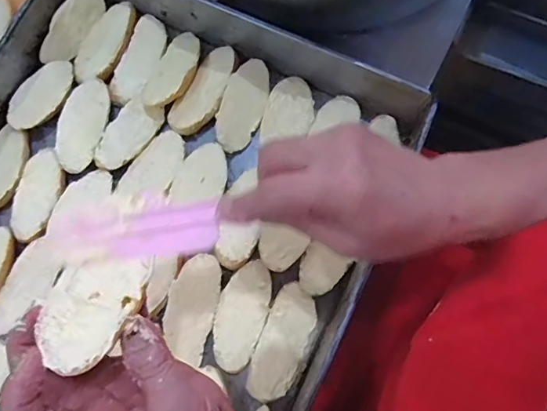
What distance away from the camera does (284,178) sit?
0.25 m

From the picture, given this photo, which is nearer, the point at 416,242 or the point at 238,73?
the point at 416,242

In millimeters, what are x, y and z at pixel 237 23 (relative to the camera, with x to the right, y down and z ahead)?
(-32, -158, 401)

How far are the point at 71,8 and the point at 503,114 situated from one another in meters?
0.47

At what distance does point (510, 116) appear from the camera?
0.54m

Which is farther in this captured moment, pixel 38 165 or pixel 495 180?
pixel 38 165

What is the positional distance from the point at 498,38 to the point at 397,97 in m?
0.22

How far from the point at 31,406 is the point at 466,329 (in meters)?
0.20

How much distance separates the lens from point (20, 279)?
0.40 meters

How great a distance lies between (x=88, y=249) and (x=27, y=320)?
4.8 cm

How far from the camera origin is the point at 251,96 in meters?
0.43

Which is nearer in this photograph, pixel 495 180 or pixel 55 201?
pixel 495 180

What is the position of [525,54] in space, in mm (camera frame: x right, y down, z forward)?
(284, -170, 534)

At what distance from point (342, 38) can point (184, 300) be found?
0.29m

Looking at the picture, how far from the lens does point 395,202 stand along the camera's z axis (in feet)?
0.79

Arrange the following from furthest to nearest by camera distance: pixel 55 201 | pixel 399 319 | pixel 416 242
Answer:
pixel 55 201, pixel 399 319, pixel 416 242

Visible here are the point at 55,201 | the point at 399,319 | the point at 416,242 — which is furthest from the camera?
the point at 55,201

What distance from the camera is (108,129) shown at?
423mm

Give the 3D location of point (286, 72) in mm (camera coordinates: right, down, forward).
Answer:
(12, -126, 441)

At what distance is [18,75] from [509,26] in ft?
1.67

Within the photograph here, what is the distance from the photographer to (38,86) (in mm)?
428

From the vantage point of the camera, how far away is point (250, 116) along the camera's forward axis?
0.43 metres

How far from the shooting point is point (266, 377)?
38.2 centimetres
